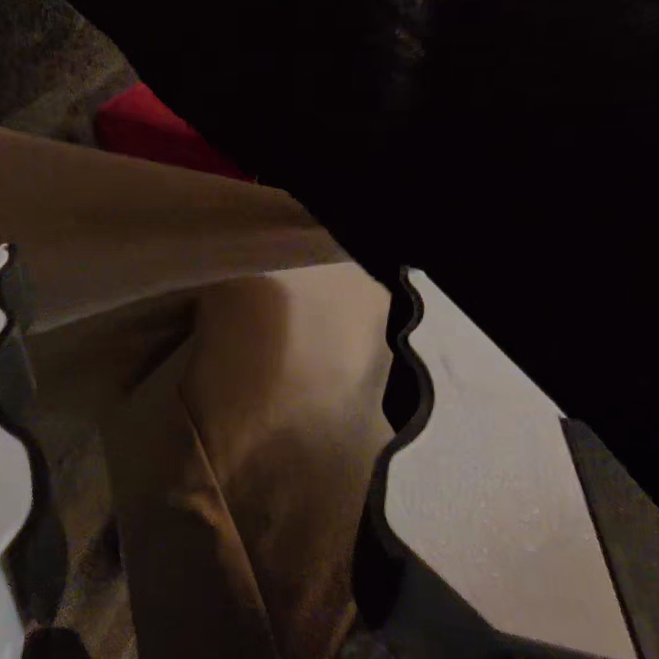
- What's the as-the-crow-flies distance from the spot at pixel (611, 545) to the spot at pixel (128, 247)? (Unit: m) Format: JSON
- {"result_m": 0.170}
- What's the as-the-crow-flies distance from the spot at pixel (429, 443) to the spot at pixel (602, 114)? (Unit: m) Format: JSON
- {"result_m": 0.089}
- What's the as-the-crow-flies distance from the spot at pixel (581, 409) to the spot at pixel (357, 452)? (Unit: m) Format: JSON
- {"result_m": 0.119}
